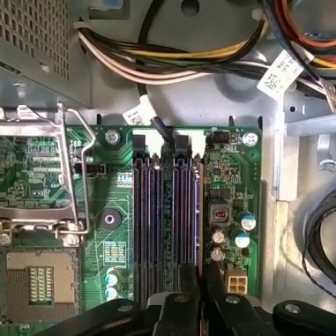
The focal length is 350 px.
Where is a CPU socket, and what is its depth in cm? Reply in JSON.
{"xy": [38, 286], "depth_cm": 18.7}
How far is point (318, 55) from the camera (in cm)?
15.9
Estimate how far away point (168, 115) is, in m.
0.189
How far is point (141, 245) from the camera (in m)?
0.180
